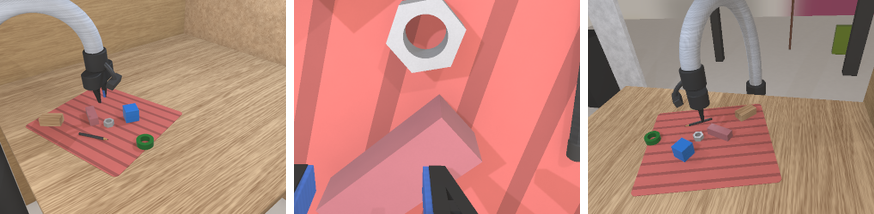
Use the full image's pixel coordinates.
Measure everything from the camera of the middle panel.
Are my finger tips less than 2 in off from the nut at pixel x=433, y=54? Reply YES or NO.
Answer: NO
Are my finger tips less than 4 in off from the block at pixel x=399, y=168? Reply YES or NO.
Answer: YES
